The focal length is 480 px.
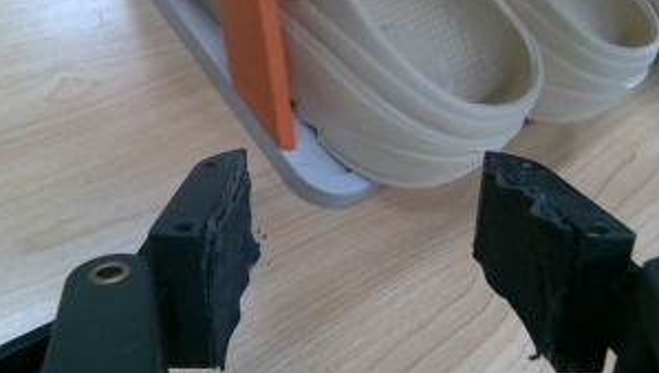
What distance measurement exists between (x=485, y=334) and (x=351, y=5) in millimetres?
140

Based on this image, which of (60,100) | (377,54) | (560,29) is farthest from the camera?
(560,29)

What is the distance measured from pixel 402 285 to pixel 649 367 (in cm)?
13.0

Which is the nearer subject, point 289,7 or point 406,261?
point 289,7

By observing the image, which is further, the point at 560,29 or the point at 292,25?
the point at 560,29

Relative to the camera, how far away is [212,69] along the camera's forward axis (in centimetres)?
21.0

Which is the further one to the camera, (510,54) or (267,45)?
(510,54)

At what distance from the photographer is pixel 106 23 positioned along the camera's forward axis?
0.21 metres

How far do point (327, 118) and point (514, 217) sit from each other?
0.11 m

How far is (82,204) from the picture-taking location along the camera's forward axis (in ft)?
0.56

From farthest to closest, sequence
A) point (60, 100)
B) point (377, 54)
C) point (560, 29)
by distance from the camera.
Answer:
point (560, 29) > point (60, 100) > point (377, 54)

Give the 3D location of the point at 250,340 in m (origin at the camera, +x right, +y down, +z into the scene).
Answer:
(-0.028, 0.054, 0.166)

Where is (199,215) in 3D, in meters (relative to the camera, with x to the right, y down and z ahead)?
(-0.021, 0.005, 0.079)

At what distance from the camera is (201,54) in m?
0.21

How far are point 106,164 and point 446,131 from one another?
0.13 m

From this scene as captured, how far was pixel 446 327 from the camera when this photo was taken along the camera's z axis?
194 mm

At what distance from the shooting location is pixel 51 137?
0.18 m

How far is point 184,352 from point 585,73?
0.21 m

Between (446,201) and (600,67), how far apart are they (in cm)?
9.1

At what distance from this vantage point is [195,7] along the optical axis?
218 millimetres

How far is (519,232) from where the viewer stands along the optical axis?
88mm

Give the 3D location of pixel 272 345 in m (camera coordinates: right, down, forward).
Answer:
(-0.020, 0.056, 0.168)

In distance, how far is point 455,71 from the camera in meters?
0.20
